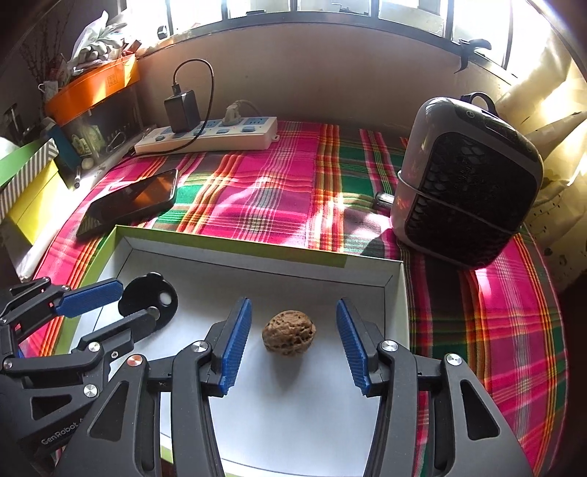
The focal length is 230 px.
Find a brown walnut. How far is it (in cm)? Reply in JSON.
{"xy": [289, 331], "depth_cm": 12.1}
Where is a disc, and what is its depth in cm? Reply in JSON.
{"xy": [163, 299], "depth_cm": 14.1}
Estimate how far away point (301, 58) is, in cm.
29.8
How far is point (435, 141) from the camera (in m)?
0.111
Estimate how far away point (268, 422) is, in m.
0.106
